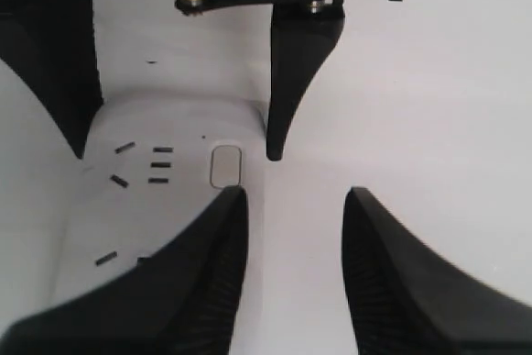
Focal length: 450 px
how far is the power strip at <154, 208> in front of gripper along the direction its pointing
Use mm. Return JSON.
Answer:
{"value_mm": 48}
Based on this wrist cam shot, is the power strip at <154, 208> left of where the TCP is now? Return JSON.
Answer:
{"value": true}
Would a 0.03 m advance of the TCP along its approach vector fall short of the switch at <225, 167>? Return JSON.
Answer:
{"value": true}
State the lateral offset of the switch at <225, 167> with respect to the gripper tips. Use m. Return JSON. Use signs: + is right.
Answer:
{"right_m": -0.03}
